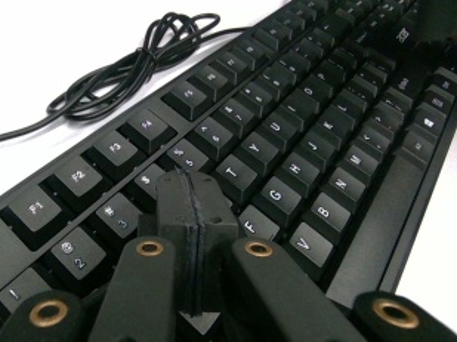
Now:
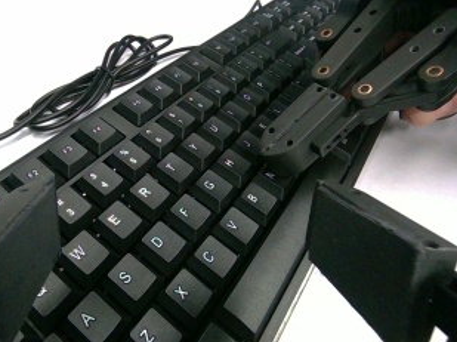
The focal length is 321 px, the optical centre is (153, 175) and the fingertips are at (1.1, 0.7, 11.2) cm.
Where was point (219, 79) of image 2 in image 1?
[276, 68]
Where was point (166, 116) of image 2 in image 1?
[222, 110]
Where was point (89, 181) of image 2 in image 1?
[140, 185]
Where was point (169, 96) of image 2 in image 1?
[223, 87]
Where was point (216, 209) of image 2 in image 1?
[284, 223]
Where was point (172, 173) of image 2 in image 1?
[233, 180]
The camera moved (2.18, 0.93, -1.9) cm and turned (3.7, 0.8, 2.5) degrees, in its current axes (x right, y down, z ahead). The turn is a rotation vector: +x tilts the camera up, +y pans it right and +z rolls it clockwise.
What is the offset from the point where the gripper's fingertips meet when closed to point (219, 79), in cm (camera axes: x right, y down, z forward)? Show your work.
Match in image 1: (276, 68)
Lens distortion: small
Without the rotation = (276, 68) rotated by (-3.7, -0.8, -2.5) degrees = (264, 86)
Shift in x = 264 - 219 = 45 px
Pixels from centre = 264 - 153 = 111 px
Depth = (focal length * move right - pixels from centre * move ahead) / shift = (321 * 2.18 - 111 * (-1.9)) / 45 = (699.78 - (-210.9)) / 45 = 910.68 / 45 = 20.2 cm
Right of the camera = (x - centre x) * depth / focal length = (219 - 153) * 20.2 / 321 = 4.2 cm
Down from the camera = (y - centre y) * depth / focal length = (79 - 175) * 20.2 / 321 = -6.0 cm
Offset = (right, down, depth) - fingertips = (4.2, -6.0, 20.2) - (1.1, 0.7, 11.2) = (3.1, -6.7, 9.0) cm
Between the fingers? no
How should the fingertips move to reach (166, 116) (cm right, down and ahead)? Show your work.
Match in image 1: (222, 110)
Lens distortion: small
Without the rotation = (222, 110) rotated by (-3.7, -0.8, -2.5) degrees = (214, 129)
Shift in x = 214 - 166 = 48 px
Pixels from centre = 214 - 153 = 61 px
Depth = (focal length * move right - pixels from centre * move ahead) / shift = (321 * 2.18 - 61 * (-1.9)) / 48 = (699.78 - (-115.9)) / 48 = 815.68 / 48 = 17.0 cm
Right of the camera = (x - centre x) * depth / focal length = (166 - 153) * 17.0 / 321 = 0.7 cm
Down from the camera = (y - centre y) * depth / focal length = (116 - 175) * 17.0 / 321 = -3.1 cm
Offset = (right, down, depth) - fingertips = (0.7, -3.1, 17.0) - (1.1, 0.7, 11.2) = (-0.4, -3.8, 5.8) cm
Between the fingers? no
